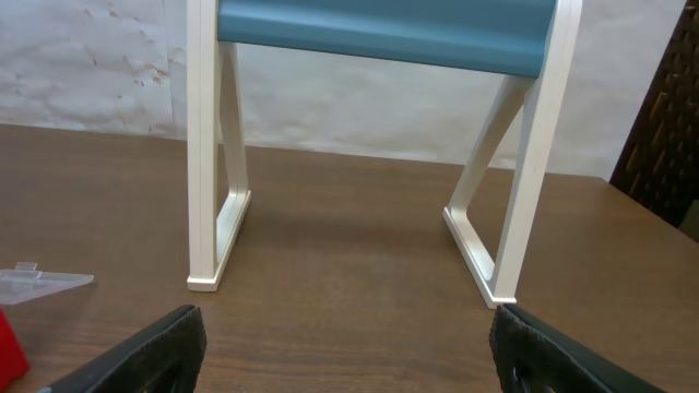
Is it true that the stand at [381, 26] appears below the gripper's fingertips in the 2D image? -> no
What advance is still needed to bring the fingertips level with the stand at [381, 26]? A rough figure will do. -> 23 cm
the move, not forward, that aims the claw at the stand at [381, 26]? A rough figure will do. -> 2 cm to the right, 6 cm up
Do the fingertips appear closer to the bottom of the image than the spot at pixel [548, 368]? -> no
